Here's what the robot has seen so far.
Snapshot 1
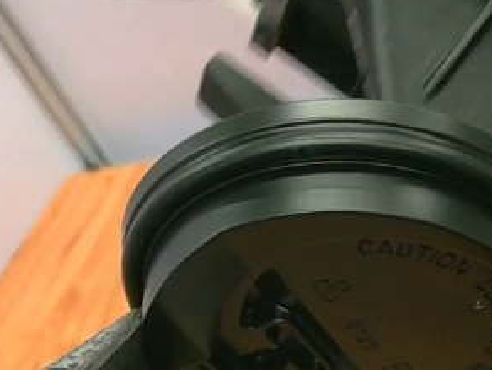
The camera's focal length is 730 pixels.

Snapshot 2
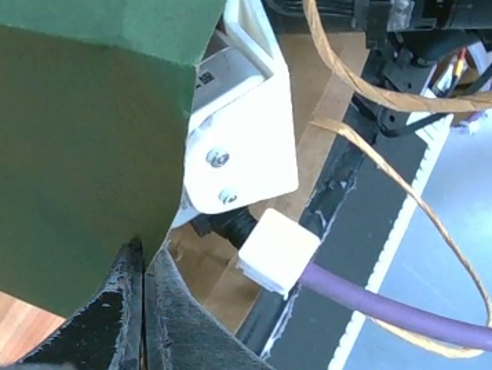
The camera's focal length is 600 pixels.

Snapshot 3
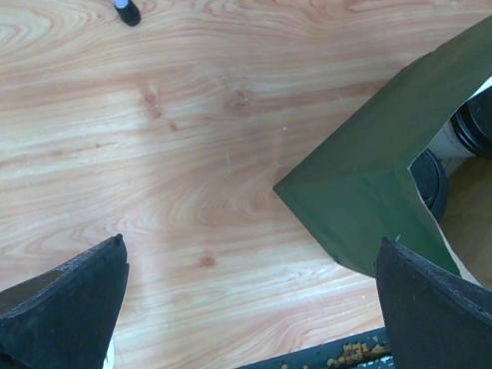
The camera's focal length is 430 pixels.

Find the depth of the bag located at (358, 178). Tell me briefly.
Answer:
Estimated at 25.1 cm.
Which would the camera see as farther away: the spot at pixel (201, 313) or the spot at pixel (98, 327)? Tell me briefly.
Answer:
Looks like the spot at pixel (201, 313).
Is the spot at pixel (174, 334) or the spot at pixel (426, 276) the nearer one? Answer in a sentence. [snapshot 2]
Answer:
That would be the spot at pixel (174, 334).
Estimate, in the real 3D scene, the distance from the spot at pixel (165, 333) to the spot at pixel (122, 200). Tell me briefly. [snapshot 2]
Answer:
approx 4.3 cm
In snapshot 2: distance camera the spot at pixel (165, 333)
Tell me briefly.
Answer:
9.0 cm, roughly.
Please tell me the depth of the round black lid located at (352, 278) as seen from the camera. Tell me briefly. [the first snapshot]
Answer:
Roughly 11.9 cm from the viewpoint.
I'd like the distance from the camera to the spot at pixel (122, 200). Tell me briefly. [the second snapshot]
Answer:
About 12.6 cm from the camera.
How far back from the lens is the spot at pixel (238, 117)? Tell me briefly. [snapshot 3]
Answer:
Looks like 45.4 cm.
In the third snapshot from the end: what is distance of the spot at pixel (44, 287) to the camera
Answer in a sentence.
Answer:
It's about 88.6 cm away.
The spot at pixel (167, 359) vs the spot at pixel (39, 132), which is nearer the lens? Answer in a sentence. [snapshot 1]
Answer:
I'd say the spot at pixel (167, 359).
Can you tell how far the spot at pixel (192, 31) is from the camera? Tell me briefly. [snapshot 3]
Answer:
Depth: 44.9 cm.
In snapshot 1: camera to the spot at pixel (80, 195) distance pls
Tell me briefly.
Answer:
About 102.3 cm.
